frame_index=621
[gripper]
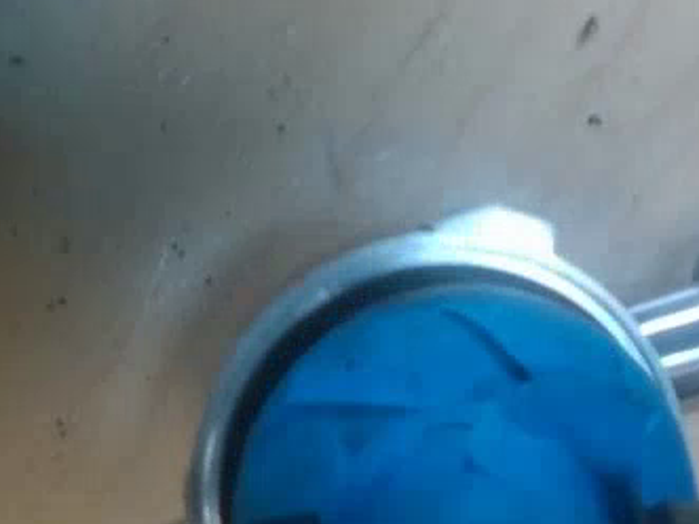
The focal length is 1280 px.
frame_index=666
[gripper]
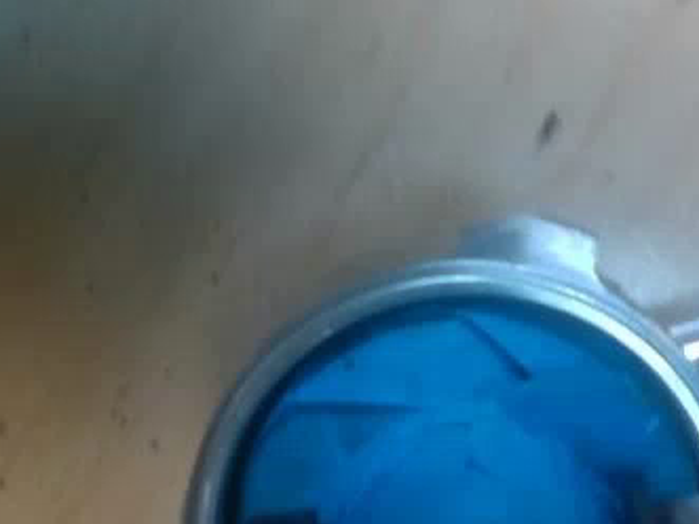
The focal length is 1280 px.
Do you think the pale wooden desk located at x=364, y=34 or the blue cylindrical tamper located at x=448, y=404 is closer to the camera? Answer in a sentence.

Looking at the pale wooden desk located at x=364, y=34 and the blue cylindrical tamper located at x=448, y=404, what sits nearer the lens is the blue cylindrical tamper.

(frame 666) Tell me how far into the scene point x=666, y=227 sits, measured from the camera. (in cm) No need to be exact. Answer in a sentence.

Measured from the camera, point x=666, y=227 is 17 cm away.

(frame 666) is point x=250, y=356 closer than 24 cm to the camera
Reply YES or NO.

YES

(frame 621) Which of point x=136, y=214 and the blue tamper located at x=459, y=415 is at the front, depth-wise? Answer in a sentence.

Between point x=136, y=214 and the blue tamper located at x=459, y=415, the lens is nearest to the blue tamper located at x=459, y=415.

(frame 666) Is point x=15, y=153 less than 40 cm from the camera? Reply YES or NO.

YES

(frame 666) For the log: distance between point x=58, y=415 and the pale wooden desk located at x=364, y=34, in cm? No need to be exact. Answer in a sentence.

distance from point x=58, y=415 to the pale wooden desk located at x=364, y=34 is roughly 6 cm

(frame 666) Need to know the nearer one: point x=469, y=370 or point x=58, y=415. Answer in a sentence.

Of point x=469, y=370 and point x=58, y=415, the camera is closer to point x=469, y=370.

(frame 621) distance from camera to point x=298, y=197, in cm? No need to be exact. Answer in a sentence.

From where the picture was taken, point x=298, y=197 is about 19 cm away.

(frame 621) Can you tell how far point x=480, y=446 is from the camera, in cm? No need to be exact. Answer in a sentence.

Point x=480, y=446 has a depth from the camera of 11 cm.

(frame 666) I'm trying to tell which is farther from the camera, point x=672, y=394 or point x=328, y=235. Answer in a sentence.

Given point x=672, y=394 and point x=328, y=235, the farther one from the lens is point x=328, y=235.

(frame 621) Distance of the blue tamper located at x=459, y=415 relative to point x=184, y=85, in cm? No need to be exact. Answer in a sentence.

distance from point x=184, y=85 to the blue tamper located at x=459, y=415 is roughly 8 cm

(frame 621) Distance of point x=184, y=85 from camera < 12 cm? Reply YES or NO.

NO

